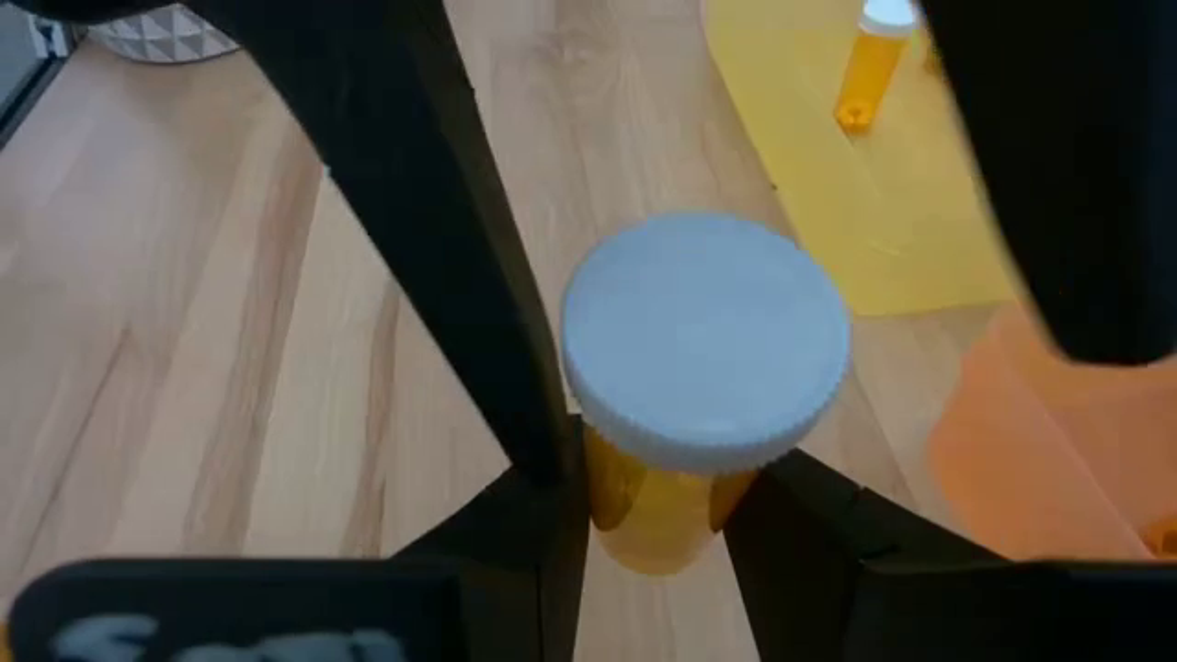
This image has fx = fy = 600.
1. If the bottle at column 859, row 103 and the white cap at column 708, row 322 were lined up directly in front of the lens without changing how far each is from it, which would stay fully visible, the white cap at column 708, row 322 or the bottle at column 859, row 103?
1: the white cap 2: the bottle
1
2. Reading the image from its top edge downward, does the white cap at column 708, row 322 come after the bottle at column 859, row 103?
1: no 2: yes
2
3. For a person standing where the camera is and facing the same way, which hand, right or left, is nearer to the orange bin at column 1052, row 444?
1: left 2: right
2
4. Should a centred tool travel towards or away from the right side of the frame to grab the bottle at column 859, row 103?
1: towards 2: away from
1
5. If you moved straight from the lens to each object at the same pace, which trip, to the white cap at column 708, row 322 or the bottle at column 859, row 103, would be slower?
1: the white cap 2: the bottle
2
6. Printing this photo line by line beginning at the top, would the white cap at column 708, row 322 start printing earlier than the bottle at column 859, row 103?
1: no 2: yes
1
